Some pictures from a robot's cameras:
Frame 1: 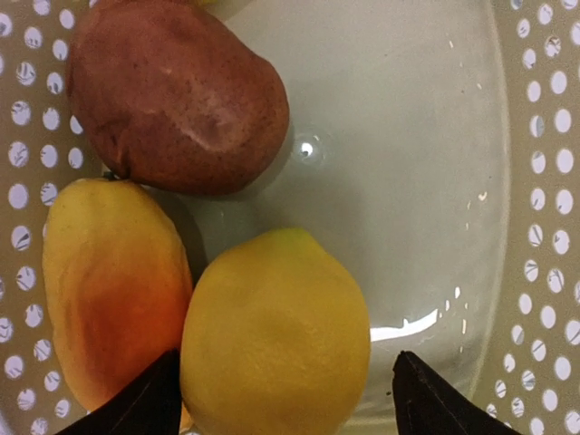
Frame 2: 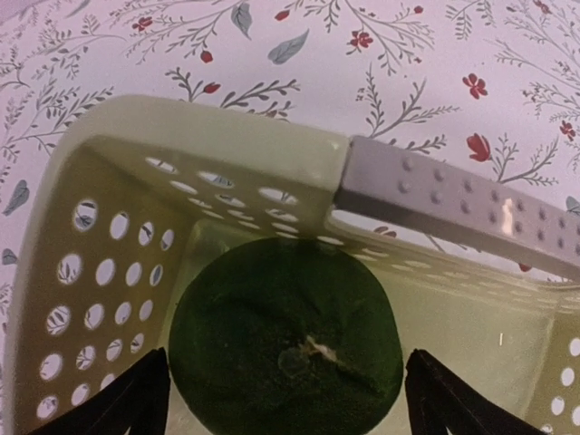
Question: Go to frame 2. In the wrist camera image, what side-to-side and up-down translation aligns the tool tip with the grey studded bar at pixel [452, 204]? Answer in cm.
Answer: 2.9 centimetres to the right and 6.7 centimetres up to line up with the grey studded bar at pixel [452, 204].

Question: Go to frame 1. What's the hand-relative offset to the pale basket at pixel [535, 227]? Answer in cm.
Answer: 10.1 centimetres to the right, 4.0 centimetres up and 2.5 centimetres forward in the hand's frame.

